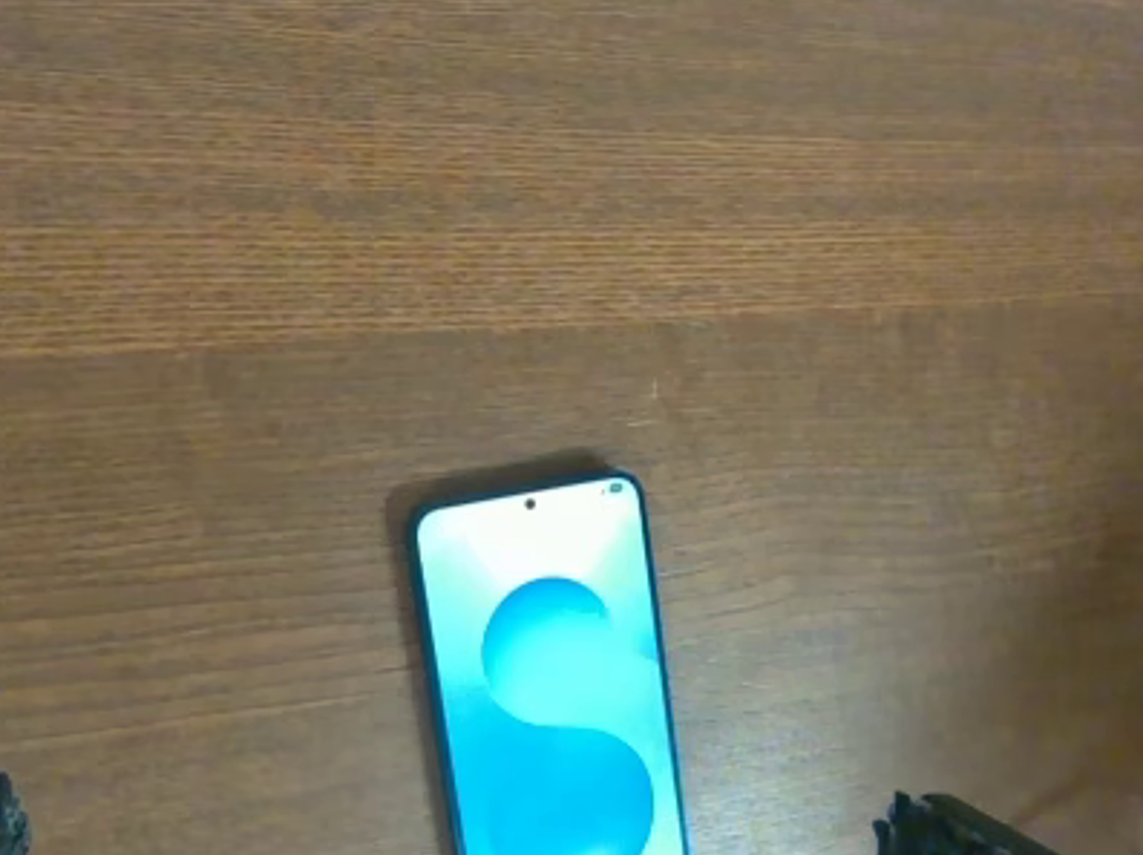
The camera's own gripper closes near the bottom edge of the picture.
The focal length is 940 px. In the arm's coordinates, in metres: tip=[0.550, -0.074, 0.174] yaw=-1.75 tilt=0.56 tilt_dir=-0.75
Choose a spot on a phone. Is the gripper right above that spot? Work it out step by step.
Phone: pixel (534, 557)
Where the gripper would land: (261, 625)
Gap right in the image ≈ 0.080 m
Gap up in the image ≈ 0.020 m
Image right, in the arm's axes = (cos(yaw), sin(yaw)) = (cos(-1.75), sin(-1.75)) = (-0.178, -0.984)
Image up, in the arm's axes = (-sin(yaw), cos(yaw)) = (0.984, -0.178)
Move = gap right × image right + gap up × image up = 0.080 × (-0.178, -0.984) + 0.020 × (0.984, -0.178) = (0.005, -0.082) m
New position = tip + move = (0.550, -0.074) + (0.005, -0.082) = (0.555, -0.156) m
Distance to move = √(0.005² + (-0.082)²) = 0.082 m
Lined up (within 0.02 m)? 0.082 ≥ 0.02, so no
